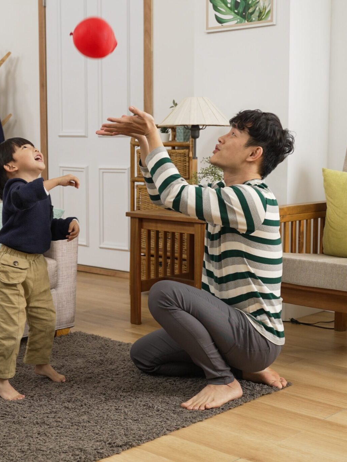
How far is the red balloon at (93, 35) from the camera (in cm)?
271.3
